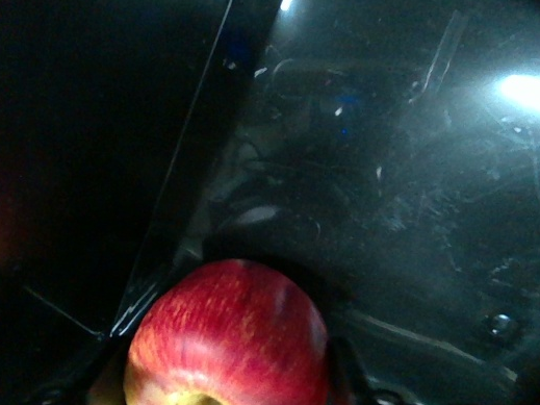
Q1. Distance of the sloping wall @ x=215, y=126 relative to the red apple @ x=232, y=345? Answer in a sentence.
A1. My estimate is 8.4 cm.

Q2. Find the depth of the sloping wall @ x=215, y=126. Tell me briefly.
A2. About 16.1 cm.

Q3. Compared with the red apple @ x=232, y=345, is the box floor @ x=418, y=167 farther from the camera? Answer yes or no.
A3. yes

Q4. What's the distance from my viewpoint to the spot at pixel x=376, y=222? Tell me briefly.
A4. Somewhere near 15.9 cm.

